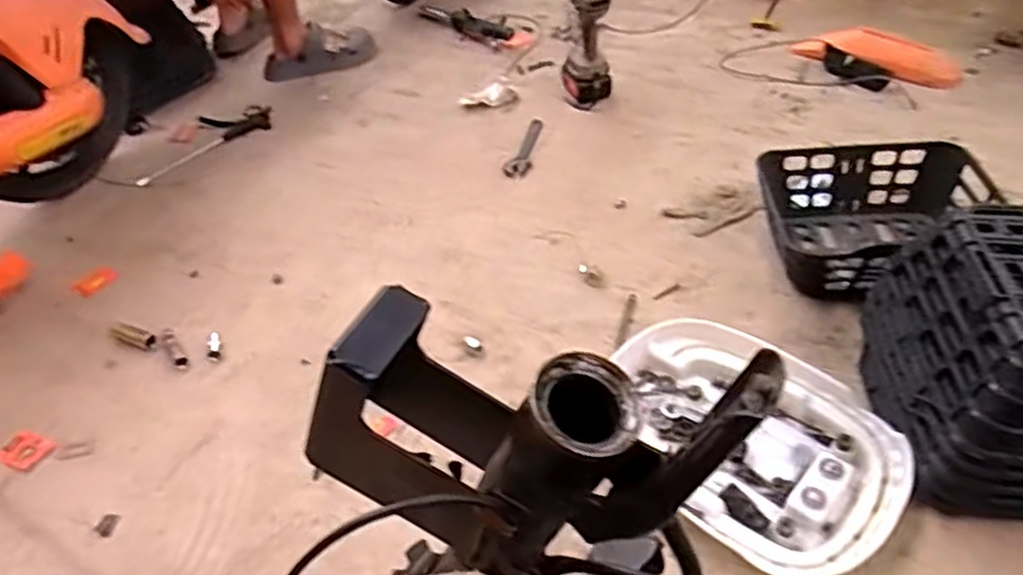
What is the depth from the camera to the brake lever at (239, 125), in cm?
165.3
